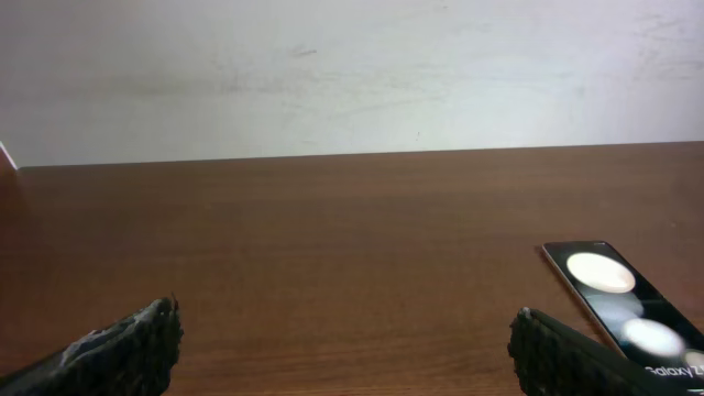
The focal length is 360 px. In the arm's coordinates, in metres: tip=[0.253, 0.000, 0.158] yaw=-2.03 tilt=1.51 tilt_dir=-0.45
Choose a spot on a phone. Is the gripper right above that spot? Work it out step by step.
Phone: at (651, 331)
Spot straight below the gripper: below the image
Gap right in the image ≈ 0.234 m
Gap up in the image ≈ 0.131 m
Image right, in the arm's axes = (cos(yaw), sin(yaw)) = (cos(-2.03), sin(-2.03)) = (-0.443, -0.896)
Image up, in the arm's axes = (-sin(yaw), cos(yaw)) = (0.896, -0.443)
Move = gap right × image right + gap up × image up = 0.234 × (-0.443, -0.896) + 0.131 × (0.896, -0.443) = (0.014, -0.268) m
Goal = tip + move = (0.253, 0.000) + (0.014, -0.268) = (0.267, -0.268) m
Length of the move = √(0.014² + (-0.268)²) = 0.268 m
Lined up (within 0.02 m)? 0.268 ≥ 0.02, so no
